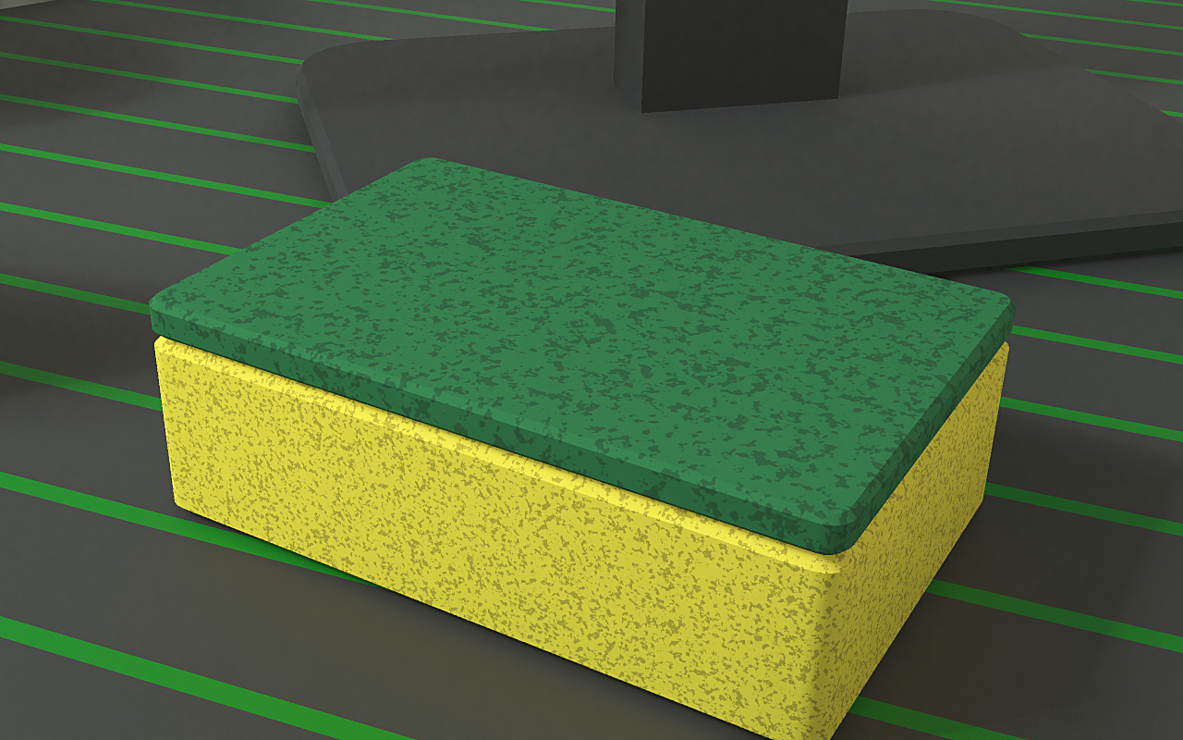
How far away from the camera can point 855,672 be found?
20.3 cm

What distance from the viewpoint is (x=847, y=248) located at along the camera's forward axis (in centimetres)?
32.2

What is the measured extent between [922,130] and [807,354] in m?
0.18

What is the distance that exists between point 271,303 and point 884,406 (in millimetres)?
91

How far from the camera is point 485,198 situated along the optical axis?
26.6 centimetres

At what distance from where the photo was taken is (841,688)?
0.20m

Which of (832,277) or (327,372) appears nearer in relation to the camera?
(327,372)

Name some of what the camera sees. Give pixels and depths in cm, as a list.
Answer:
- sponge [594, 429]: 19.8 cm

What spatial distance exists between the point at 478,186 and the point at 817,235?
88mm

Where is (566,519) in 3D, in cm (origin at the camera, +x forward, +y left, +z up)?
(20.3, 0.3, -2.0)

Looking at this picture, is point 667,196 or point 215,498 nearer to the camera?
point 215,498

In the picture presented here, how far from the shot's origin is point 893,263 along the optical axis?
1.069ft

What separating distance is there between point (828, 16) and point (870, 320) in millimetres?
188

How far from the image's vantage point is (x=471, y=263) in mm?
242

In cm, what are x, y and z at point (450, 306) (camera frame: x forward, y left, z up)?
(22.9, 2.1, 0.9)

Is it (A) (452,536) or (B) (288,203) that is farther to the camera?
(B) (288,203)

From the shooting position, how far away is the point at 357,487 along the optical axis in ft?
0.72

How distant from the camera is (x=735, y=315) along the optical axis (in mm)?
228
